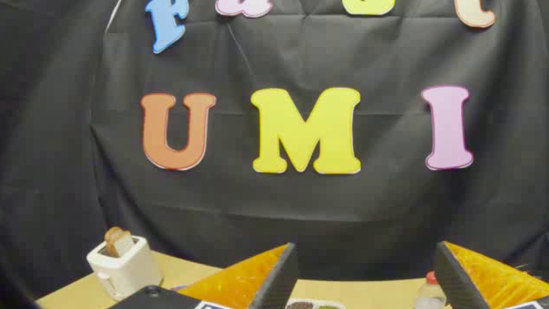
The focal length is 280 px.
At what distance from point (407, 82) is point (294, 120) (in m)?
0.38

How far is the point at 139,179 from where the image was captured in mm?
987

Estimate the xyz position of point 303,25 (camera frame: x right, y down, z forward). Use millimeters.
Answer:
(69, -478, 830)

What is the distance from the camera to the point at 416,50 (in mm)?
759

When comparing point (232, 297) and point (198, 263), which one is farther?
point (198, 263)

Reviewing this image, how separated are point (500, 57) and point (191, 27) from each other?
3.698 feet

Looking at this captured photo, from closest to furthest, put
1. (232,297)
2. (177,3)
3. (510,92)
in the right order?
1. (232,297)
2. (510,92)
3. (177,3)

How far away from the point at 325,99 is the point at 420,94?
302 millimetres

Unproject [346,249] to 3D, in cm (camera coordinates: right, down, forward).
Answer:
(20.7, 35.6, 84.2)

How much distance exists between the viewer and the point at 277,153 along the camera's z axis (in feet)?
2.86

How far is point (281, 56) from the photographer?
0.85 metres

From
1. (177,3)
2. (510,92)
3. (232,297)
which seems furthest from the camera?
(177,3)

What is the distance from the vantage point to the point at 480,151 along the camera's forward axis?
2.382ft

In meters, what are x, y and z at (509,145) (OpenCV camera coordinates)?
(0.754, -0.011, 0.684)

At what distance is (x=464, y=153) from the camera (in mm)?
736

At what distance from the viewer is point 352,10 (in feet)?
2.62

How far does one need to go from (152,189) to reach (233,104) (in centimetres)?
47.8

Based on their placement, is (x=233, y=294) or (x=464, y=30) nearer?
(x=233, y=294)

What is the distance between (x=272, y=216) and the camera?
886 mm

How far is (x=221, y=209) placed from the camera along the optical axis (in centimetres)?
92.2

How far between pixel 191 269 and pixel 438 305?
0.73 metres

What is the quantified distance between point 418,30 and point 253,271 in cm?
95.0
